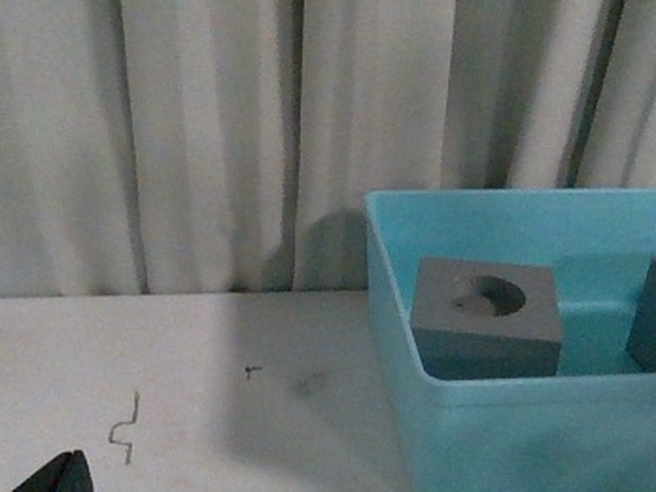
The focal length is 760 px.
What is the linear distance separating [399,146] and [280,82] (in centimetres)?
10.0

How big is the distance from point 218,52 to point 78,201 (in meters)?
0.162

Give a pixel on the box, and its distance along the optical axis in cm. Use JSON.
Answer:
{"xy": [617, 424], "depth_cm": 38.2}

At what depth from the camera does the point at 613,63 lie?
0.565 metres

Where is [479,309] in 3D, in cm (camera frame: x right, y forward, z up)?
(9.7, 48.7, -4.1)

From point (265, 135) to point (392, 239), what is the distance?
0.410 feet

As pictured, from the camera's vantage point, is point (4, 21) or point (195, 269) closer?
point (4, 21)

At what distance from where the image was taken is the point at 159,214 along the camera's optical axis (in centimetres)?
58.3

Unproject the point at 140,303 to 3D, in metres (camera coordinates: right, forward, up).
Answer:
(-0.154, 0.617, -0.048)

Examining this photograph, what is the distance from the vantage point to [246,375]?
53.4 cm

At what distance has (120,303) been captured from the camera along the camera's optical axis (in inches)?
24.28

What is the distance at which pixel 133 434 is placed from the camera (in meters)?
0.477

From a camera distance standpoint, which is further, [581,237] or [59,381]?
[581,237]

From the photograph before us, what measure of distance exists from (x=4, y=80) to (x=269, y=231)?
0.723ft

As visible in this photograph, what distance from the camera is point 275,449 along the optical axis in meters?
0.467

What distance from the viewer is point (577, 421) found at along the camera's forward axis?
0.378 meters

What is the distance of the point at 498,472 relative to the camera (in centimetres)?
39.7

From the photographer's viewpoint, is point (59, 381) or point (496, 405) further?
point (59, 381)
